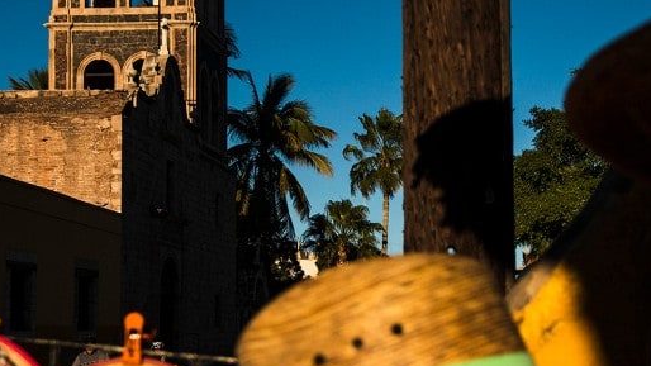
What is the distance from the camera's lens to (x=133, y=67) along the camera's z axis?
1105 inches

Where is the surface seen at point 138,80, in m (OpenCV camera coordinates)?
(-4.40, -2.43, 23.20)

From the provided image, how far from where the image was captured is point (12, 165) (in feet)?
65.1

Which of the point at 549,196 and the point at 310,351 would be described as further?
the point at 549,196

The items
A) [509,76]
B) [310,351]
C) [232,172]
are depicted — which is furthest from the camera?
[232,172]

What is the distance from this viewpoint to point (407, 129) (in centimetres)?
253

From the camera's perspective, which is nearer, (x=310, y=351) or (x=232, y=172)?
(x=310, y=351)

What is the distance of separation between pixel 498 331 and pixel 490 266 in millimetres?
1095

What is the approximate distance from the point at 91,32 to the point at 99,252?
43.4 ft

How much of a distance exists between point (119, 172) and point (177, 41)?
34.3 feet

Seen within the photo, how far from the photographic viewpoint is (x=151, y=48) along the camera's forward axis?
30.0 metres

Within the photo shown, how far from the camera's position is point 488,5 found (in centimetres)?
248

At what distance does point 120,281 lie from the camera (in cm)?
1997

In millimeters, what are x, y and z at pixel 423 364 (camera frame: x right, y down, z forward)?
(133, 244, 1305)

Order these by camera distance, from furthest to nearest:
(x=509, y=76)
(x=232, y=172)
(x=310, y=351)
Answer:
(x=232, y=172) → (x=509, y=76) → (x=310, y=351)

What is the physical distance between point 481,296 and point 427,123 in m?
1.09

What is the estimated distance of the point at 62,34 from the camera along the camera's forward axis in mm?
30102

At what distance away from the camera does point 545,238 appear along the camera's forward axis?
30.4 metres

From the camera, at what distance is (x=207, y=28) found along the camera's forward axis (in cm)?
3098

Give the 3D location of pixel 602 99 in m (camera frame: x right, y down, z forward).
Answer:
(0.42, -0.13, 1.44)

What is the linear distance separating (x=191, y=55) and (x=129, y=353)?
27.4 meters

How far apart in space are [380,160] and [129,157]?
26266mm
